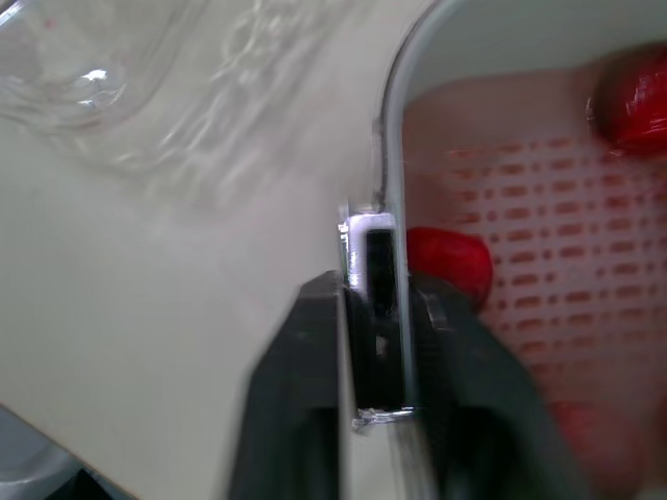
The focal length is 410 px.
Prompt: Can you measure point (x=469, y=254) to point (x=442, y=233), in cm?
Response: About 1.1cm

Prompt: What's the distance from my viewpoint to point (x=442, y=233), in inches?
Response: About 5.2in

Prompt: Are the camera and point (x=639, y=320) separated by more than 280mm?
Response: No

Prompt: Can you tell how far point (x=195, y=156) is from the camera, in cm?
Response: About 15.5cm

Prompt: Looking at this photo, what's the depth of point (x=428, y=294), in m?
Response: About 0.077m

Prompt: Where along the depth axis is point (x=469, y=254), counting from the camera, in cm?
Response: About 12.9cm

